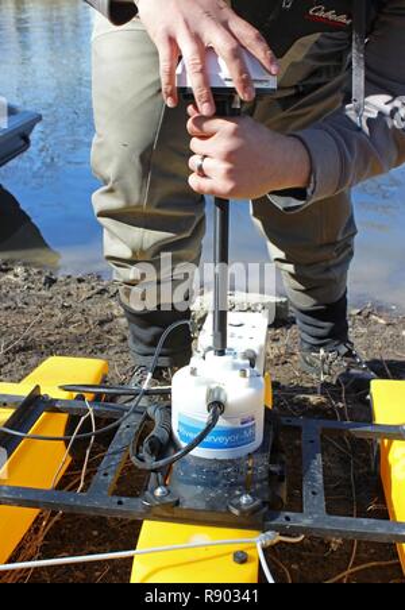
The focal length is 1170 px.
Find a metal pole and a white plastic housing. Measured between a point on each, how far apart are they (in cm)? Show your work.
Metal pole: at (222, 248), depth ≈ 162.6 cm
White plastic housing: at (235, 414), depth ≈ 158.5 cm
Offset in the image plane ≈ 22.8 cm
Depth offset = 162.6 - 158.5 = 4.1 cm
Straight-line distance = √(offset in the image plane² + depth offset²) = √(22.8² + 4.1²) = 23.2 cm
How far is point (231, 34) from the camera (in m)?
1.52
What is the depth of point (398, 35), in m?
1.92
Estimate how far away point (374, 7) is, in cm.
192.7
